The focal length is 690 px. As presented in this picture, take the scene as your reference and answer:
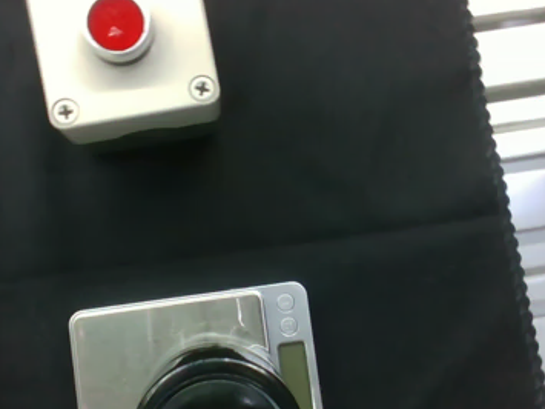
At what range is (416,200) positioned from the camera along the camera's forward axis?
0.389 m

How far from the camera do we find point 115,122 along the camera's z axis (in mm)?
298

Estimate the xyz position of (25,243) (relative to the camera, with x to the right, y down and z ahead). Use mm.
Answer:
(-134, 21, 368)

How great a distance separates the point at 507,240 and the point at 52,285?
0.821 feet

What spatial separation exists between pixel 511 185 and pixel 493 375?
10.5 cm

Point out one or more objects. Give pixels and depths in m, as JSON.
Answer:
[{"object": "base plate", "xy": [172, 339], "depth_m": 0.360}, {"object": "round black lid", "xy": [215, 400], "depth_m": 0.212}]

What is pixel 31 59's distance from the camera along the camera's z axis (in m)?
0.374

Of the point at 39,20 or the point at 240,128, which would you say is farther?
the point at 240,128

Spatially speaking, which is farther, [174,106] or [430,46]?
[430,46]

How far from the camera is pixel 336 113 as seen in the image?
15.30 inches

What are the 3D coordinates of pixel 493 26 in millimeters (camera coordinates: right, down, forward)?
(123, -99, 401)

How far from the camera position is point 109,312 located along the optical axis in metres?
0.359

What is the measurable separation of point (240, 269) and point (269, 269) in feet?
0.053

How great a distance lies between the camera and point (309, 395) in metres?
0.368

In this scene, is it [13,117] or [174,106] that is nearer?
[174,106]

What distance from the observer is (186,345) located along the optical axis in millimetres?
360

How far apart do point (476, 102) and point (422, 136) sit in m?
0.036

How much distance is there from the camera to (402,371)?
1.252ft
